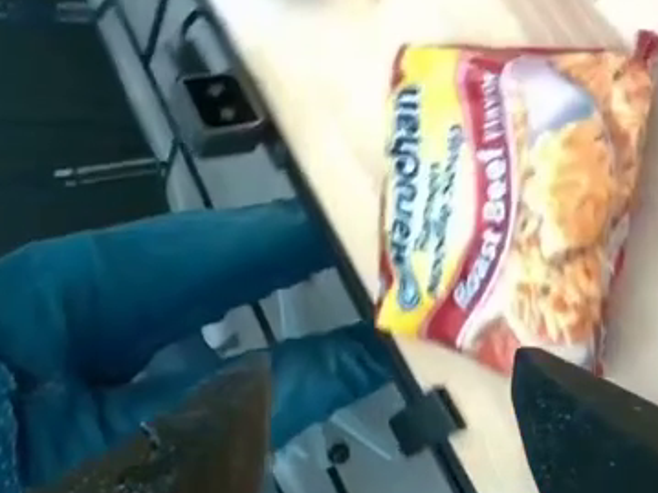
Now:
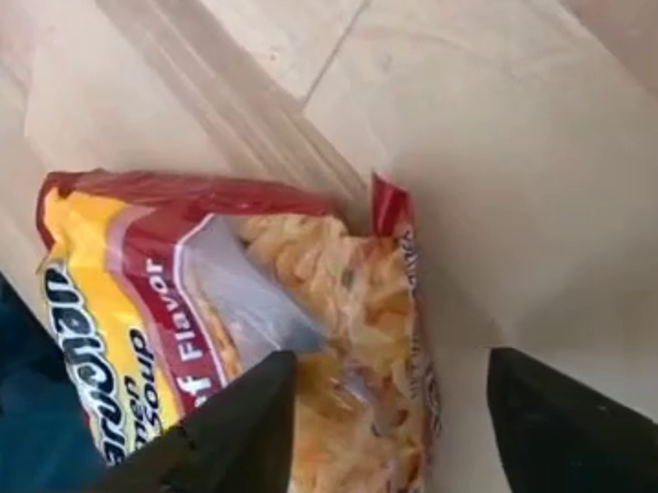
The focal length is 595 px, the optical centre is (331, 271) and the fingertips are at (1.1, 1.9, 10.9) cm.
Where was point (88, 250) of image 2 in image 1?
[441, 71]
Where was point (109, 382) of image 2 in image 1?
[415, 171]
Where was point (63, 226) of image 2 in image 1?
[421, 63]
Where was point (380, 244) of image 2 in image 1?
[639, 62]
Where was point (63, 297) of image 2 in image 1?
[408, 106]
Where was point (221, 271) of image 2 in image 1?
[536, 74]
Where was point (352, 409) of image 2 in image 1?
[600, 154]
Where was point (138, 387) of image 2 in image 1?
[440, 168]
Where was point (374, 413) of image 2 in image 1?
[613, 157]
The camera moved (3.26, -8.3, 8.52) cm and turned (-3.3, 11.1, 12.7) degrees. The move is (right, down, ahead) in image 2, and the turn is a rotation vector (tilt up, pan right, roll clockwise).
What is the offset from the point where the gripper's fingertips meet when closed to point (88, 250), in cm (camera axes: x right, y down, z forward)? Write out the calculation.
Match in image 1: (441, 71)
Lens distortion: small
Corrected for the turn = (441, 71) rotated by (3.3, -11.1, -12.7) degrees = (276, 27)
Parallax in y = 27 - 250 = -223 px
Pixels from centre = 27 - 271 = -244 px
Depth = (focal length * move down - pixels from centre * move ahead) / parallax = (595 * (-8.3) - (-244) * 8.52) / (-223) = (-4938.5 - (-2078.88)) / (-223) = -2859.62 / (-223) = 12.8 cm
Right of the camera = (x - centre x) * depth / focal length = (88 - 331) * 12.8 / 595 = -5.2 cm
Down from the camera = (y - centre y) * depth / focal length = (250 - 271) * 12.8 / 595 = -0.5 cm
From the fingertips = (right, down, depth) - fingertips = (-5.2, -0.5, 12.8) - (1.1, 1.9, 10.9) = (-6.3, -2.4, 1.9) cm
Would closing now pinch that exact spot? no
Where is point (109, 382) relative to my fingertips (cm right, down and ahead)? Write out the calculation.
Match in image 1: (415, 171)
Lens distortion: small
Corrected for the turn = (415, 171) rotated by (3.3, -11.1, -12.7) degrees = (272, 133)
Parallax in y = 133 - 382 = -249 px
Pixels from centre = 133 - 271 = -138 px
Depth = (focal length * move down - pixels from centre * move ahead) / parallax = (595 * (-8.3) - (-138) * 8.52) / (-249) = (-4938.5 - (-1175.76)) / (-249) = -3762.74 / (-249) = 15.1 cm
Right of the camera = (x - centre x) * depth / focal length = (109 - 331) * 15.1 / 595 = -5.6 cm
Down from the camera = (y - centre y) * depth / focal length = (382 - 271) * 15.1 / 595 = 2.8 cm
From the fingertips = (right, down, depth) - fingertips = (-5.6, 2.8, 15.1) - (1.1, 1.9, 10.9) = (-6.7, 0.9, 4.2) cm
Would closing now pinch that exact spot? no
